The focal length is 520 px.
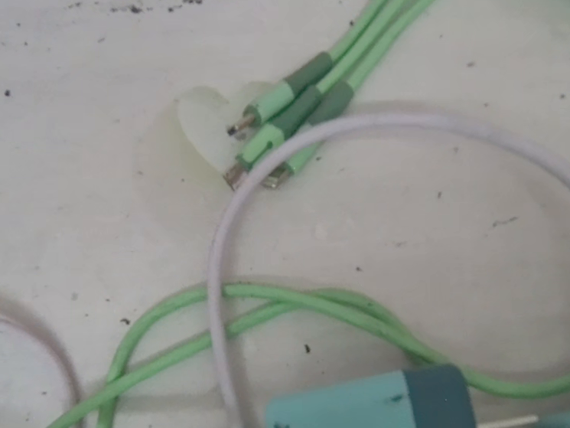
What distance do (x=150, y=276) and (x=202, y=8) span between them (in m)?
0.091

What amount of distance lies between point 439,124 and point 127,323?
10.9 cm

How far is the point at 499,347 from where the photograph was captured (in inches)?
5.39

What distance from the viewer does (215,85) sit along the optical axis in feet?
0.581

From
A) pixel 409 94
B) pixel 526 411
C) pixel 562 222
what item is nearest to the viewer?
pixel 526 411

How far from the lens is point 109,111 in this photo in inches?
6.91

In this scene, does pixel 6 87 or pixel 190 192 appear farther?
pixel 6 87

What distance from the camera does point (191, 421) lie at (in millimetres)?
132

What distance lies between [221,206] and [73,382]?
0.212 feet

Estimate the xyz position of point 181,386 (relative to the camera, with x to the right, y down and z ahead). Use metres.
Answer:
(-0.029, 0.045, 0.136)

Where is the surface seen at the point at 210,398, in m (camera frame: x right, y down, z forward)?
(-0.021, 0.048, 0.135)

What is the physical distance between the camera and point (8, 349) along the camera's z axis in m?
0.144

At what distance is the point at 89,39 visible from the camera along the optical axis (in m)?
0.188

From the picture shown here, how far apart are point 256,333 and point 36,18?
0.134 m

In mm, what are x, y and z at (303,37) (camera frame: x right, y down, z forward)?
(5, -52, 183)

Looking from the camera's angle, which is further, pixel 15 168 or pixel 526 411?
pixel 15 168

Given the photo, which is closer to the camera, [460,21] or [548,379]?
[548,379]

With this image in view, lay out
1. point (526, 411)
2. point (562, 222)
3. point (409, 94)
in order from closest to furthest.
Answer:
1. point (526, 411)
2. point (562, 222)
3. point (409, 94)

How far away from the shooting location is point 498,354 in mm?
136

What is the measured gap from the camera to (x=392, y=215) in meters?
0.154

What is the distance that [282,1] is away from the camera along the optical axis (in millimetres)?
189

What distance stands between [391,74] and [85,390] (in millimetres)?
130
